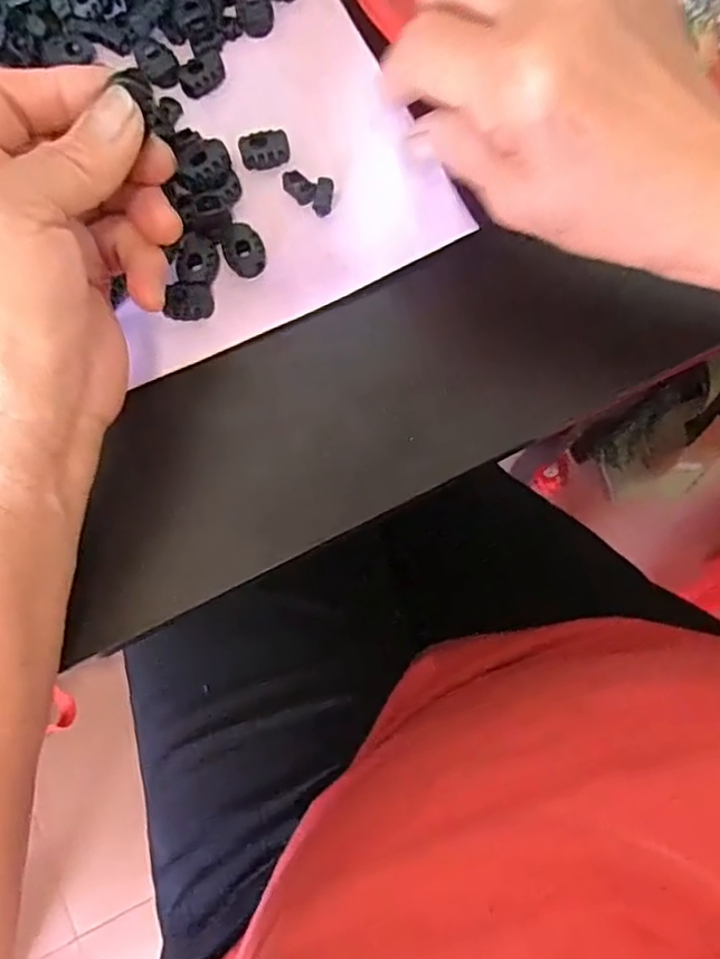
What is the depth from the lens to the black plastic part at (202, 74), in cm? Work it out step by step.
Edge pixels: (180, 85), (223, 64)
Actual span across the line of sight ≈ 2.2 cm
Span in the image = √((223 - 180)² + (85 - 64)²) = 48 px
Focal length ≈ 700 px
Distance from the camera = focal length × actual span / span in the image = 700 × 2.2 / 48 = 32.1 cm
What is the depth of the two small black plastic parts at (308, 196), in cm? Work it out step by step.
Edge pixels: (282, 186), (333, 199)
Actual span across the line of sight ≈ 2.3 cm
Span in the image = √((333 - 282)² + (199 - 186)²) = 53 px
Distance from the camera = focal length × actual span / span in the image = 700 × 2.3 / 53 = 30.4 cm
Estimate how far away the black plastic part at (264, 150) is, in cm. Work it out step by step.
Edge pixels: (238, 149), (290, 149)
Actual span across the line of sight ≈ 2.3 cm
Span in the image = 290 - 238 = 52 px
Distance from the camera = focal length × actual span / span in the image = 700 × 2.3 / 52 = 31.0 cm
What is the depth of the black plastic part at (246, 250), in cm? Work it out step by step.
Edge pixels: (243, 223), (243, 278)
Actual span across the line of sight ≈ 2.3 cm
Span in the image = 278 - 223 = 55 px
Distance from the camera = focal length × actual span / span in the image = 700 × 2.3 / 55 = 29.3 cm
